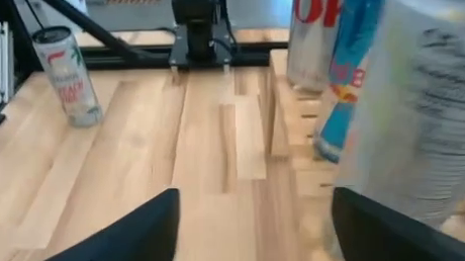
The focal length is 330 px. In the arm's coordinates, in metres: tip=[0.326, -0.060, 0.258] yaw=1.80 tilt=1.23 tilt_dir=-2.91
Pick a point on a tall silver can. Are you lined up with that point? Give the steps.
Tall silver can: pixel (459, 92)
Spot straight below the gripper: below the picture
Error right in the picture ≈ 0.065 m
Error up in the picture ≈ 0.021 m
Picture right, in the arm's axes = (cos(yaw), sin(yaw)) = (cos(1.80), sin(1.80)) = (-0.227, 0.974)
Picture up, in the arm's axes = (-sin(yaw), cos(yaw)) = (-0.974, -0.227)
Move = error right · picture right + error up · picture up = 0.065 · (-0.227, 0.974) + 0.021 · (-0.974, -0.227) = (-0.035, 0.059) m
Target = tip + move = (0.326, -0.060) + (-0.035, 0.059) = (0.291, -0.001) m
Distance to move = √((-0.035)² + 0.059²) = 0.069 m
Lined up (within 0.02 m)? 0.069 ≥ 0.02, so no
